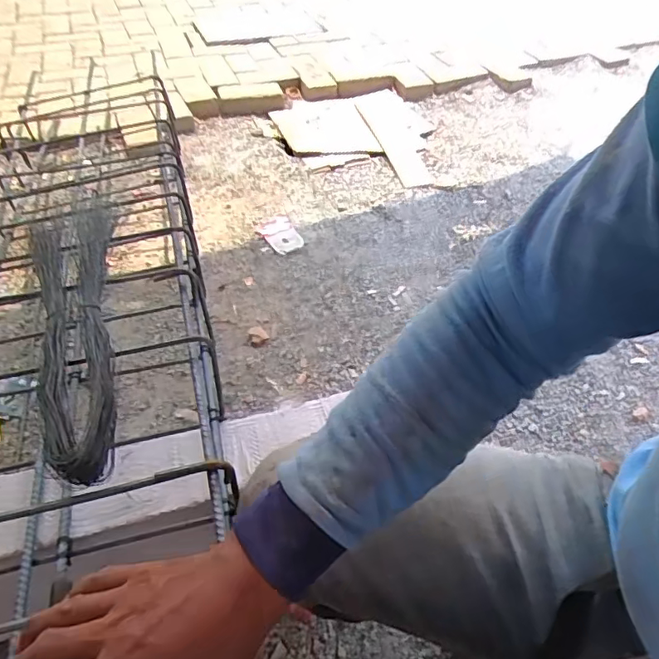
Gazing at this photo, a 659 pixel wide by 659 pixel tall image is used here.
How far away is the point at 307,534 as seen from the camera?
30.3 centimetres

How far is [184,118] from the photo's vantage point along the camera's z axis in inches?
64.21

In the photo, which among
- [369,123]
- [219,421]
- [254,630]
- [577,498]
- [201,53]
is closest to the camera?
[254,630]

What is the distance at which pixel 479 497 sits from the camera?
45.4 cm

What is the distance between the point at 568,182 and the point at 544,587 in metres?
0.31

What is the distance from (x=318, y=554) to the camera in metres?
0.31

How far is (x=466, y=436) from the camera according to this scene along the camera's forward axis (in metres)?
0.34

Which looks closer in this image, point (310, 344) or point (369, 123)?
point (310, 344)

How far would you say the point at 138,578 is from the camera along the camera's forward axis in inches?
12.90

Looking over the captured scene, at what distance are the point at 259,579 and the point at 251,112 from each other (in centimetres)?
171.1

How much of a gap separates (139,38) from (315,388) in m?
1.96

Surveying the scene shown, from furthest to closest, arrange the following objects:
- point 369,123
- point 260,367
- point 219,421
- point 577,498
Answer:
1. point 369,123
2. point 260,367
3. point 219,421
4. point 577,498

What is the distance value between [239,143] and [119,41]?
1071mm

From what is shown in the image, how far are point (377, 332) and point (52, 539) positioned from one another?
650 millimetres

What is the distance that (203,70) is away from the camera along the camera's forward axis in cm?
197.0

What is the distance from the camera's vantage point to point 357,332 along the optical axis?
1.04 meters

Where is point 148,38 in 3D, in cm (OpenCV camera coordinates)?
(-74.4, -119.3, 220.0)

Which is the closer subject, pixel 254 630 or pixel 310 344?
pixel 254 630

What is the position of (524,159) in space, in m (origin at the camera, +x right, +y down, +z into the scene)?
(0.553, -0.482, 1.524)

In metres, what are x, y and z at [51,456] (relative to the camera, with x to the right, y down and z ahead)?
(-0.237, 0.108, 0.456)

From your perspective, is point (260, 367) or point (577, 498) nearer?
point (577, 498)

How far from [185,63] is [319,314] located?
140.4cm

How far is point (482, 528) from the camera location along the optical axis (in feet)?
1.45
